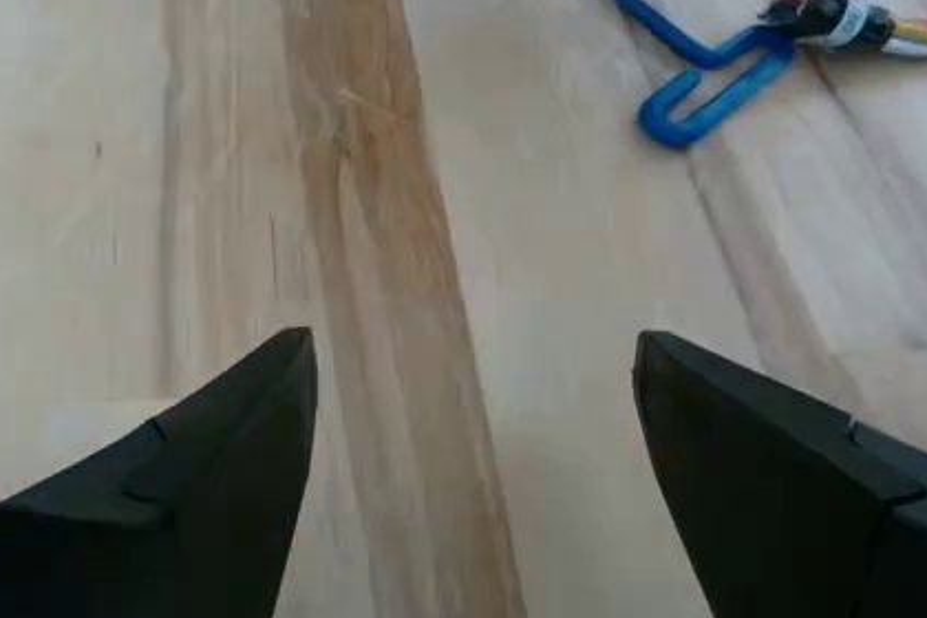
1. For alignment with the blue-handled hex key seen at (x=702, y=71), how should the TCP move across and up or down in its own frame?
[1] right: 7.5 centimetres, up: 2.8 centimetres
[2] left: 7.5 centimetres, up: 2.8 centimetres
[3] left: 7.5 centimetres, down: 2.8 centimetres
[4] right: 7.5 centimetres, down: 2.8 centimetres
[1]
